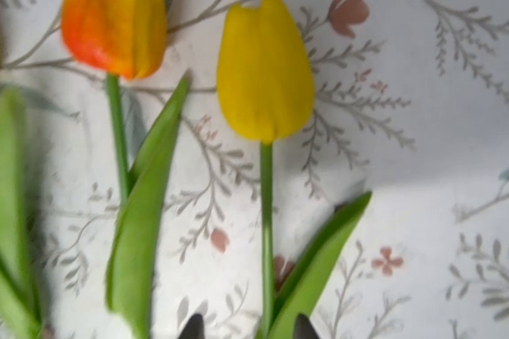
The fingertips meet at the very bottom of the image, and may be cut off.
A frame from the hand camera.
Q1. Hey, is the orange-tinged yellow flower at (x=112, y=19) within 80 mm of your fingertips right now?
A1. no

